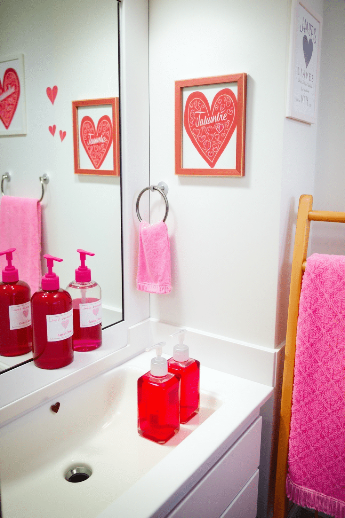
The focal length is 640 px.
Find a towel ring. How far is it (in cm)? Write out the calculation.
Location: (153, 188)
Edge pixels: (136, 215), (167, 186)
Apparent size = √((167 - 136)² + (215 - 186)²) = 42 px
Real size ≈ 9.1 cm
Distance from the camera = focal length × real size / apparent size = 640 × 9.1 / 42 = 138.7 cm
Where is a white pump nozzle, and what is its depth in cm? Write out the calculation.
Location: (158, 361)
Edge pixels: (157, 343), (160, 377)
Apparent size = √((160 - 157)² + (377 - 343)²) = 34 px
Real size ≈ 6.1 cm
Distance from the camera = focal length × real size / apparent size = 640 × 6.1 / 34 = 114.8 cm
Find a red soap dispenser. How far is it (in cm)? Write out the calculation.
Location: (51, 322)
Edge pixels: (47, 253), (53, 368)
Apparent size = √((53 - 47)² + (368 - 253)²) = 115 px
Real size ≈ 20.9 cm
Distance from the camera = focal length × real size / apparent size = 640 × 20.9 / 115 = 116.3 cm
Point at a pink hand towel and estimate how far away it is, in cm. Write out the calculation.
Location: (153, 258)
Edge pixels: (153, 224), (154, 292)
Apparent size = √((154 - 153)² + (292 - 224)²) = 68 px
Real size ≈ 14.5 cm
Distance from the camera = focal length × real size / apparent size = 640 × 14.5 / 68 = 136.5 cm
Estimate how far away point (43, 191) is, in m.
1.215
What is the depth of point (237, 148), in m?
1.246
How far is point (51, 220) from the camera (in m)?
1.237
